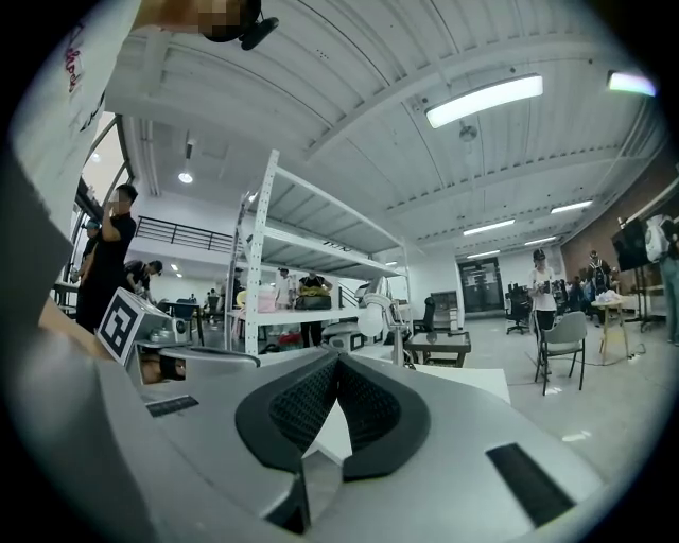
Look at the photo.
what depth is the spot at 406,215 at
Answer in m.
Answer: 3.2
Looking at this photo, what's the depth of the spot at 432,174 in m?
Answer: 2.0
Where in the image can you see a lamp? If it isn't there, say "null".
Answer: 376,318
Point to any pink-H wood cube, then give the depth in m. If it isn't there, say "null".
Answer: null
